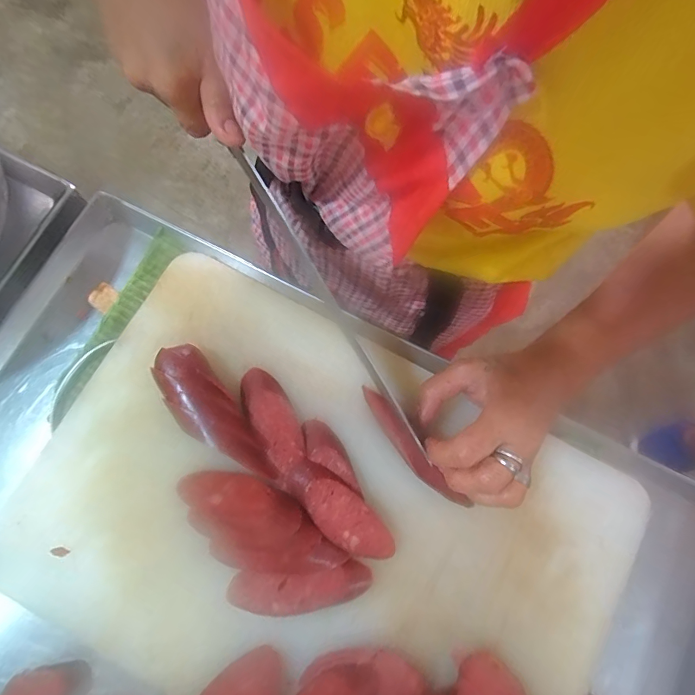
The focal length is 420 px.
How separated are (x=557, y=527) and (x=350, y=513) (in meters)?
0.162

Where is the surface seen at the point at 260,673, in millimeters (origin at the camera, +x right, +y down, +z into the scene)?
(-61, 226, 295)

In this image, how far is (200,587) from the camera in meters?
0.318

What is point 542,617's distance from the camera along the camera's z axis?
309mm

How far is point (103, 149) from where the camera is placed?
4.833 ft

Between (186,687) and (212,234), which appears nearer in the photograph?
(186,687)

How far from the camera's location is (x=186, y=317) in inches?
14.18

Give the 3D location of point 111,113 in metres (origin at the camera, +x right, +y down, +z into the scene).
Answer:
(-0.885, -0.875, 1.590)

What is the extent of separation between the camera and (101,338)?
364 mm

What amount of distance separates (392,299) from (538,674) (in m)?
0.316

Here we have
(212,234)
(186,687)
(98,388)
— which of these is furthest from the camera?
(212,234)

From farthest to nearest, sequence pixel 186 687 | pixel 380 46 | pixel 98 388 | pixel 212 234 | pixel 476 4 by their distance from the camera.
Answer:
pixel 212 234, pixel 98 388, pixel 186 687, pixel 380 46, pixel 476 4

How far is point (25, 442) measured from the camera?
1.220ft

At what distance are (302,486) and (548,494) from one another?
0.635 feet

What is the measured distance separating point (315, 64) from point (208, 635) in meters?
0.357

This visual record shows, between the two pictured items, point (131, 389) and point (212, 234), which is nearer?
point (131, 389)

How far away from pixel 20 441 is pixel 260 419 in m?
0.223

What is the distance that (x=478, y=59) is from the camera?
0.158 m

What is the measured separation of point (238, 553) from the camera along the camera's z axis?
30.1 centimetres

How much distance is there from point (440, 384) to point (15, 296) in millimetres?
362

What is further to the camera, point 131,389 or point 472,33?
point 131,389

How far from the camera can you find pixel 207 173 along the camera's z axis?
140.2 cm

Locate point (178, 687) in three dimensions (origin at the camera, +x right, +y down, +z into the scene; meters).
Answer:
(-0.118, 0.239, 0.299)
